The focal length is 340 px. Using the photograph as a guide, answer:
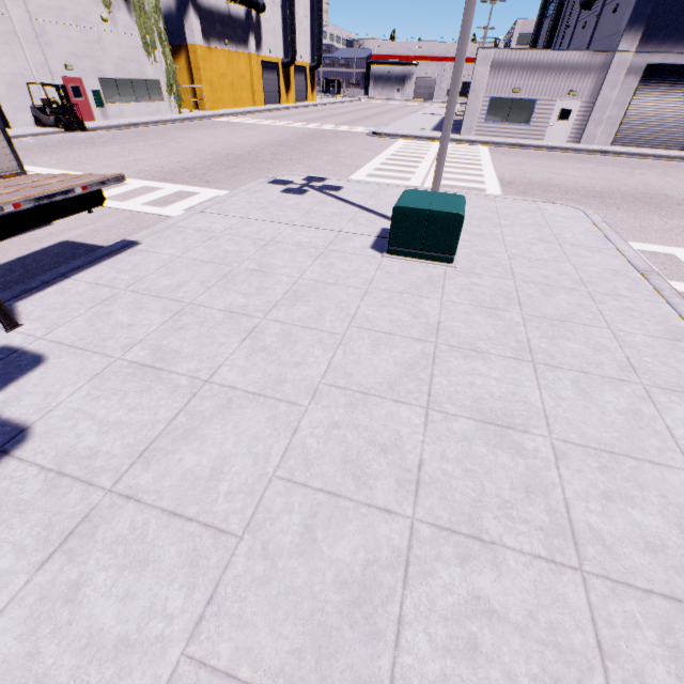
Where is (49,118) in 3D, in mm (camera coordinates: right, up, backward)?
(-16626, 12736, -19453)

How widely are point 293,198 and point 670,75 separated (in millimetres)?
26988

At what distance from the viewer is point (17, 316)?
4855mm

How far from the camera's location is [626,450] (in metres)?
3.41

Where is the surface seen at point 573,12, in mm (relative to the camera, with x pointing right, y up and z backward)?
(22559, 32145, -33344)

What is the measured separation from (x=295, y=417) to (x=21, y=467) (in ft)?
8.00

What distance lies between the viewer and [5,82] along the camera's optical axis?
1853cm

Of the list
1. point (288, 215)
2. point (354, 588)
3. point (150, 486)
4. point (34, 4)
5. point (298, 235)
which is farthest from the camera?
point (34, 4)

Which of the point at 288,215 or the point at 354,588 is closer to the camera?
the point at 354,588

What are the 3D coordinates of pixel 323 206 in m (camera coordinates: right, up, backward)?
(-0.53, 3.80, -9.61)

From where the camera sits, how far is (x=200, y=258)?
21.8 feet

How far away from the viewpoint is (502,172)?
16.0 metres

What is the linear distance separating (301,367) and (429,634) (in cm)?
278

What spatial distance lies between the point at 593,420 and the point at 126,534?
456cm

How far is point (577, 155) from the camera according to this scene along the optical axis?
21.3m

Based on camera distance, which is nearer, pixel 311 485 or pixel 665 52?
pixel 311 485

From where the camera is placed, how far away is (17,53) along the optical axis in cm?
1877

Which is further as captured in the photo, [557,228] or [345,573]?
[557,228]

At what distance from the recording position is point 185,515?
276 cm

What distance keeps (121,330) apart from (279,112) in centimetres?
4316

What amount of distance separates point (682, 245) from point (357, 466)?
442 inches

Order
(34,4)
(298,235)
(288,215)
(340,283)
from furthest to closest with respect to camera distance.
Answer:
(34,4), (288,215), (298,235), (340,283)

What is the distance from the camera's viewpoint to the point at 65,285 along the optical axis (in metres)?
5.60
